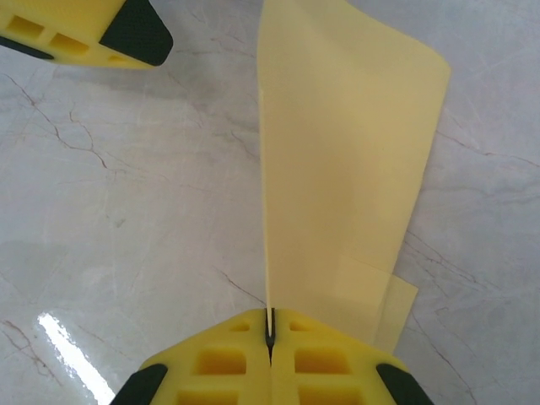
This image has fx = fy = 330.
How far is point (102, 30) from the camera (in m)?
0.106
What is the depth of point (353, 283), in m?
0.118
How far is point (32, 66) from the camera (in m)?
0.160
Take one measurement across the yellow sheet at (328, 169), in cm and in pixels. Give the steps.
Real size ≈ 6.5 cm
Edge pixels: (262, 159), (420, 183)
Size in the image = √((420 − 262)² + (183 − 159)²) = 160 px
